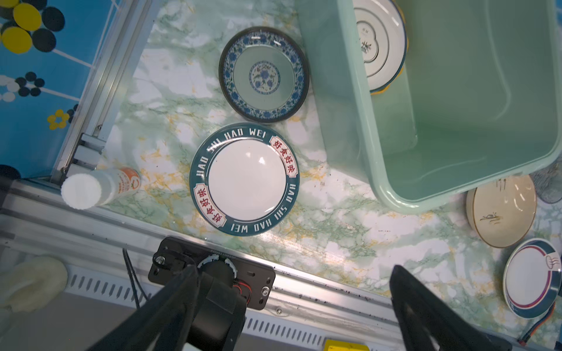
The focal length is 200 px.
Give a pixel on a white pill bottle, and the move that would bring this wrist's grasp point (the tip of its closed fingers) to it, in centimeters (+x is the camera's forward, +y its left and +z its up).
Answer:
(97, 188), offset (14.4, 23.6, 2.4)

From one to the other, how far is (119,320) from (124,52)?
41.1 centimetres

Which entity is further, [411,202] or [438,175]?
[438,175]

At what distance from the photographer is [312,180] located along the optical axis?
1.236 ft

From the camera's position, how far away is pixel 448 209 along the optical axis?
1.445ft

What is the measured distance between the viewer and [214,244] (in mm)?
348

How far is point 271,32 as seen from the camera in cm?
33.6

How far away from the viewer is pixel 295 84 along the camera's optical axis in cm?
35.4

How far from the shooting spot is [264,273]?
35.7 cm

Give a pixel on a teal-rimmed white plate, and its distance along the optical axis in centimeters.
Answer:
(244, 179), 35.2 centimeters

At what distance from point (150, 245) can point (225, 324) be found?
18.8 cm

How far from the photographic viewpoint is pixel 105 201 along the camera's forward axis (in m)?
0.257

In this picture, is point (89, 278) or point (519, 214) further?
point (519, 214)

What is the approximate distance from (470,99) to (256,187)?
368mm

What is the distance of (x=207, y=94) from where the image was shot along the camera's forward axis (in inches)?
13.14

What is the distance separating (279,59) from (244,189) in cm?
22.5

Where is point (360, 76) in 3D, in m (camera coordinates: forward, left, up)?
(0.179, -0.063, 0.075)

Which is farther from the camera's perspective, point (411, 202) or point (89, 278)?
point (89, 278)

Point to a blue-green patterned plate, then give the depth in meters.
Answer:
(263, 74), 0.347 meters

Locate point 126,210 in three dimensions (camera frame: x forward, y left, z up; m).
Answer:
(0.319, 0.267, -0.069)
